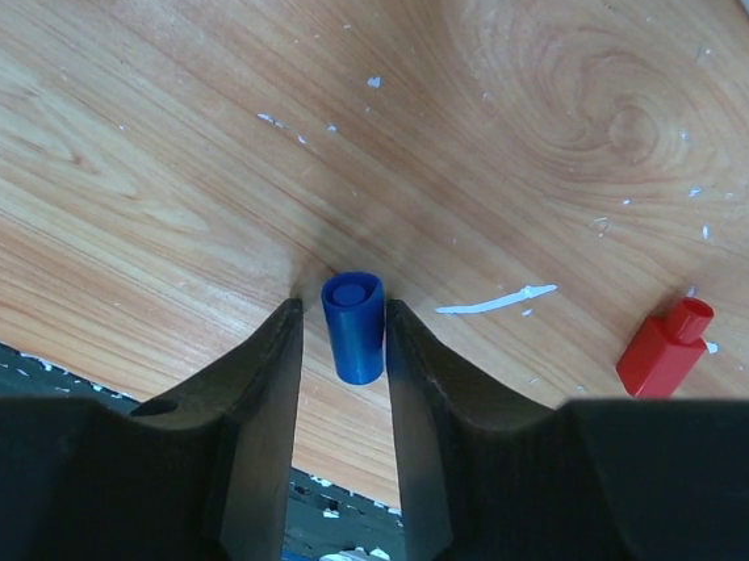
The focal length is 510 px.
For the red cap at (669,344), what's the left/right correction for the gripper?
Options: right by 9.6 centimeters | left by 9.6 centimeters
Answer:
right by 9.6 centimeters
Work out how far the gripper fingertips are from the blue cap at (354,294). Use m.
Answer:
0.017 meters
